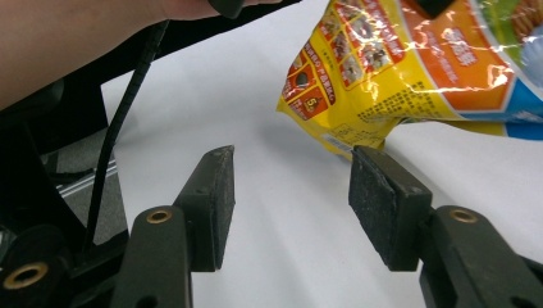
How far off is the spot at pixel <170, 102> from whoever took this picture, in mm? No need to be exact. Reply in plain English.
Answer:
The scene depth at the spot at pixel <170, 102> is 332 mm.
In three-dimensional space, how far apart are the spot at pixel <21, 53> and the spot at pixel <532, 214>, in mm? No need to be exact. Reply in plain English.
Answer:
Taking depth into account, the spot at pixel <21, 53> and the spot at pixel <532, 214> are 369 mm apart.
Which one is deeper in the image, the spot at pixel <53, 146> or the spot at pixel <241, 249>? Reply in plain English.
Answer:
Of the spot at pixel <241, 249> and the spot at pixel <53, 146>, the more remote from the camera is the spot at pixel <53, 146>.
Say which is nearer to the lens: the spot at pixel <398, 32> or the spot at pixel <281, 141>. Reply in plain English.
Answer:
From the camera's viewpoint, the closer of the spot at pixel <398, 32> and the spot at pixel <281, 141> is the spot at pixel <398, 32>.
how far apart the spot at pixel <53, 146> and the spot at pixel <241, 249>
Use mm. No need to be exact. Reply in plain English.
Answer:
The direct distance between the spot at pixel <53, 146> and the spot at pixel <241, 249> works out to 1294 mm.
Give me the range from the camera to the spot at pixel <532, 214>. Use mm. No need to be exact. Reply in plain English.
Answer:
The spot at pixel <532, 214> has a depth from the camera of 182 mm.
